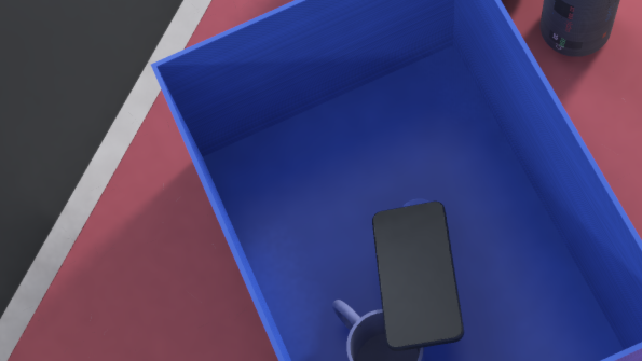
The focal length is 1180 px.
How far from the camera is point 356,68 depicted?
1.213 metres

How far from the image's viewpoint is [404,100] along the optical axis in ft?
4.083

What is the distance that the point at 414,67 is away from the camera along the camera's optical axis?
125.7 cm

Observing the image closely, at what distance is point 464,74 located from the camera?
4.096 feet

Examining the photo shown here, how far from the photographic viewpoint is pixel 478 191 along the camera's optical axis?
47.30 inches

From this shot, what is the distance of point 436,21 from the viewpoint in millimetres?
1195

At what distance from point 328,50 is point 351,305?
0.253m

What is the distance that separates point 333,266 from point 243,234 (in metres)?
0.100

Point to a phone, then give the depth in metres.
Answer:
(417, 277), 1.080 metres

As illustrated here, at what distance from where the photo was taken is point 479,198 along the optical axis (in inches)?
47.18

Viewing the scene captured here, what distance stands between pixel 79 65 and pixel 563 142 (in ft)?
3.423

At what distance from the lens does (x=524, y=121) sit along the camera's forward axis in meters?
1.114

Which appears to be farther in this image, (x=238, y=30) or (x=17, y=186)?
(x=17, y=186)

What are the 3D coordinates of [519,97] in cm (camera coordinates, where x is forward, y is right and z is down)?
(109.6, 18.2, -7.6)

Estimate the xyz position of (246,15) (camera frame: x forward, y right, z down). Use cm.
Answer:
(130.3, -8.2, -18.2)

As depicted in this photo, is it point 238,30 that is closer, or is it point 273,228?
point 238,30

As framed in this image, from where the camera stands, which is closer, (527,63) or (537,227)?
(527,63)

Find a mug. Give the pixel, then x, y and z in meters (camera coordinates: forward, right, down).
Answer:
(379, 357), at (1.147, 0.056, 0.171)

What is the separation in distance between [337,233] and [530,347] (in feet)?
0.722
